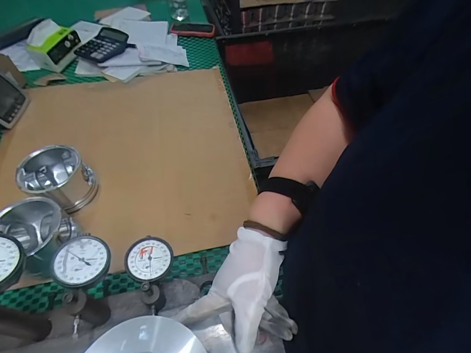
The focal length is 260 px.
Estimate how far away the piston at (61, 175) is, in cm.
53.2
